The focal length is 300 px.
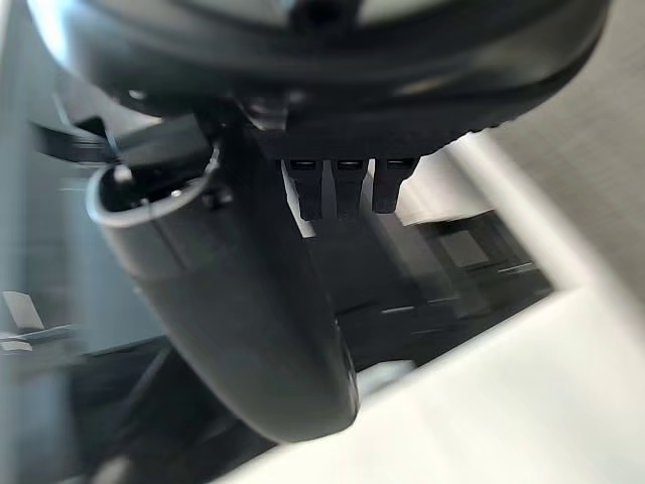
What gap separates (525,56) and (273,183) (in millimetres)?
48

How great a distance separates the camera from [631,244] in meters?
0.470

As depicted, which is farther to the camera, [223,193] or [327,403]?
[327,403]

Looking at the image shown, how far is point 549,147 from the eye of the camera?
0.557 metres

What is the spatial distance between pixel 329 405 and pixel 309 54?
8.0cm

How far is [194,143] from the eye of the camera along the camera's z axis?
0.167ft

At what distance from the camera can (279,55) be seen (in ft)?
0.143

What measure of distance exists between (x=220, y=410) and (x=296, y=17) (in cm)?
20.9

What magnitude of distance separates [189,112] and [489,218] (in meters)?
0.501

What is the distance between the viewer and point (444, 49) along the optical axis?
0.044 metres

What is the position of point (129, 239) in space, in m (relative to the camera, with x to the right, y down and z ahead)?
(-0.031, -0.001, 0.048)

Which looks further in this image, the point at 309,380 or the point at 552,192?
the point at 552,192

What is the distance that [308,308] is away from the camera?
0.070 metres

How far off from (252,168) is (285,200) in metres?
0.013

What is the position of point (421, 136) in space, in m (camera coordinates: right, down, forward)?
(0.020, -0.023, 0.064)

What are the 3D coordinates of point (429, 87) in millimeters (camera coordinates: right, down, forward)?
(16, -25, 49)

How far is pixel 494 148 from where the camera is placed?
0.647 metres

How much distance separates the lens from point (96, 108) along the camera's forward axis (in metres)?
0.050

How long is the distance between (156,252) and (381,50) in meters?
0.046

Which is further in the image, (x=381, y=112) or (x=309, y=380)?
(x=309, y=380)

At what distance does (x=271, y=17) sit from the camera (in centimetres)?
4.0

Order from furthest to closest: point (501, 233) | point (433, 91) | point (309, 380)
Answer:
point (501, 233), point (309, 380), point (433, 91)

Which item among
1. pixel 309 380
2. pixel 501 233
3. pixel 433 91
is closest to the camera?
pixel 433 91
